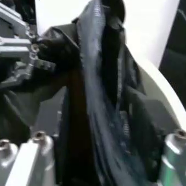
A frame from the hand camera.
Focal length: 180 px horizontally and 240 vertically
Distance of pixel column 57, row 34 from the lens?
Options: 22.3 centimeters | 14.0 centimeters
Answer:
22.3 centimeters
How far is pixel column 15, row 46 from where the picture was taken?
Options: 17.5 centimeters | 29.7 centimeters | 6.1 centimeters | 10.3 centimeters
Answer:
17.5 centimeters
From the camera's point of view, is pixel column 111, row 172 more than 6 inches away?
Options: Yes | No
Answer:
No
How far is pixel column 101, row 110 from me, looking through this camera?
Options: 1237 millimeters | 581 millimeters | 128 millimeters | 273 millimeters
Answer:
128 millimeters
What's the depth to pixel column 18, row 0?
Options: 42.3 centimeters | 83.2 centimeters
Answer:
83.2 centimeters
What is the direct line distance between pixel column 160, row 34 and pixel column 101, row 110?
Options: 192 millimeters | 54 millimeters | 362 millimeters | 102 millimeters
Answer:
362 millimeters
